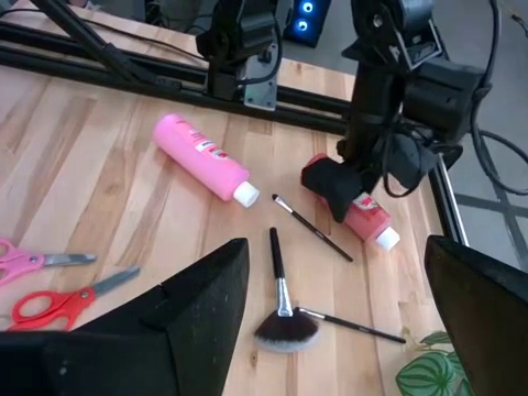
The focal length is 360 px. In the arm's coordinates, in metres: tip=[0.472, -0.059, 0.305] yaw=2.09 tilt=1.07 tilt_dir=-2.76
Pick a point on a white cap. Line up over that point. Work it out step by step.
White cap: pixel (245, 194)
Spot straight below the gripper: below the image
Offset right in the image ≈ -0.031 m
Offset up in the image ≈ 0.238 m
Image right, in the arm's axes = (cos(yaw), sin(yaw)) = (cos(2.09), sin(2.09)) = (-0.496, 0.868)
Image up, in the arm's axes = (-sin(yaw), cos(yaw)) = (-0.868, -0.496)
Move = offset right × image right + offset up × image up = -0.031 × (-0.496, 0.868) + 0.238 × (-0.868, -0.496) = (-0.191, -0.145) m
New position = tip + move = (0.472, -0.059) + (-0.191, -0.145) = (0.281, -0.204) m
Distance to move = √((-0.191)² + (-0.145)²) = 0.240 m
Lined up already (within 0.02 m)? 0.240 ≥ 0.02, so no
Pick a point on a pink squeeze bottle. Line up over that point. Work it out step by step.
Pink squeeze bottle: pixel (205, 160)
Spot straight below the gripper: below the image
Offset right in the image ≈ -0.088 m
Offset up in the image ≈ 0.271 m
Image right, in the arm's axes = (cos(yaw), sin(yaw)) = (cos(2.09), sin(2.09)) = (-0.496, 0.868)
Image up, in the arm's axes = (-sin(yaw), cos(yaw)) = (-0.868, -0.496)
Move = offset right × image right + offset up × image up = -0.088 × (-0.496, 0.868) + 0.271 × (-0.868, -0.496) = (-0.192, -0.211) m
New position = tip + move = (0.472, -0.059) + (-0.192, -0.211) = (0.280, -0.270) m
Distance to move = √((-0.192)² + (-0.211)²) = 0.285 m
Lined up already (within 0.02 m)? 0.285 ≥ 0.02, so no
